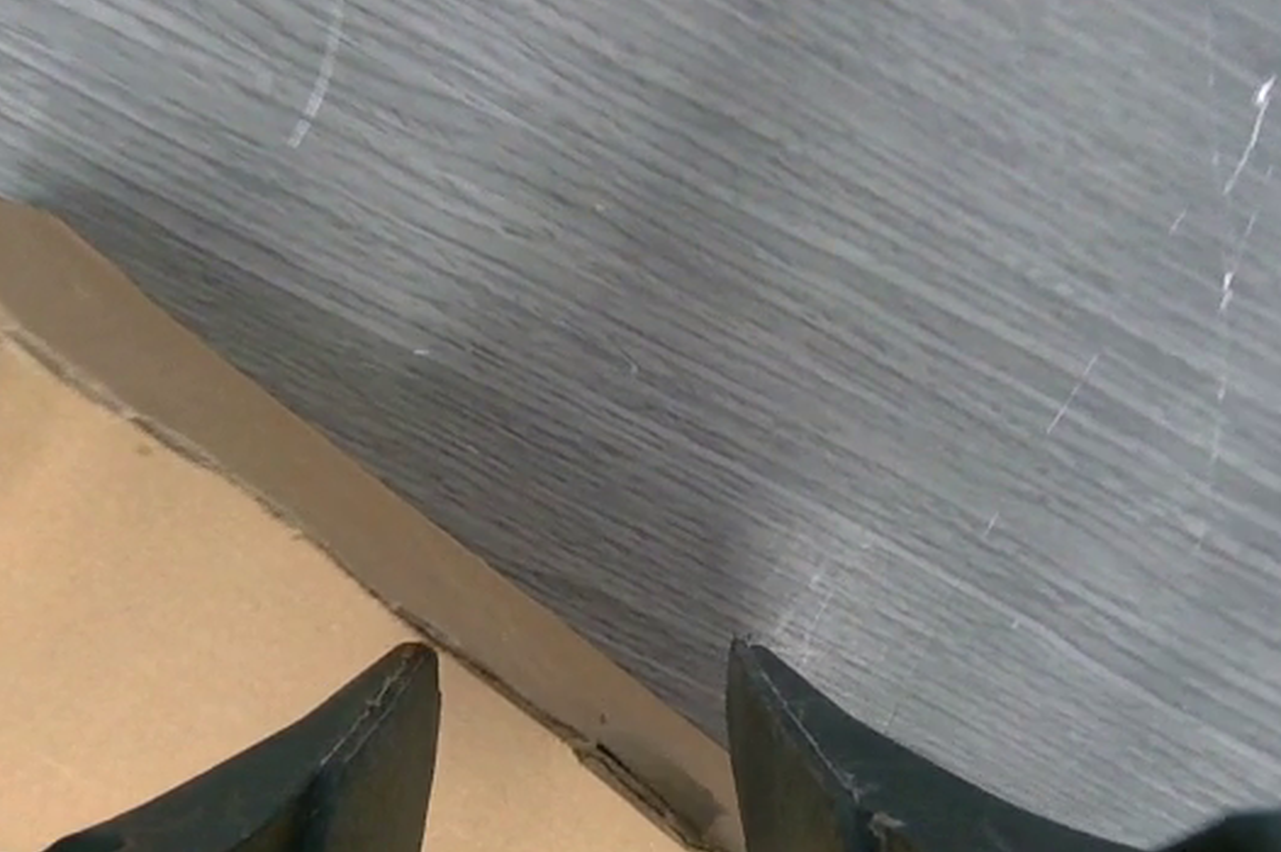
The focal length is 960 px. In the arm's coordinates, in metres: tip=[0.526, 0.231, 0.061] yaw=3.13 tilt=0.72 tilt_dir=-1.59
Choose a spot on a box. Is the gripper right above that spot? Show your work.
Box: pixel (105, 568)
Spot straight below the gripper: (576, 603)
Gap right in the image: about -0.092 m
Gap up in the image: about 0.007 m
Image right, in the arm's axes = (cos(yaw), sin(yaw)) = (cos(3.13), sin(3.13)) = (-1.000, 0.012)
Image up, in the arm's axes = (-sin(yaw), cos(yaw)) = (-0.012, -1.000)
Move = gap right * image right + gap up * image up = -0.092 * (-1.000, 0.012) + 0.007 * (-0.012, -1.000) = (0.092, -0.008) m
Goal = tip + move = (0.526, 0.231) + (0.092, -0.008) = (0.618, 0.223) m
Distance to move = sqrt(0.092^2 + (-0.008)^2) = 0.092 m
Lined up (within 0.02 m)? 0.092 >= 0.02, so no
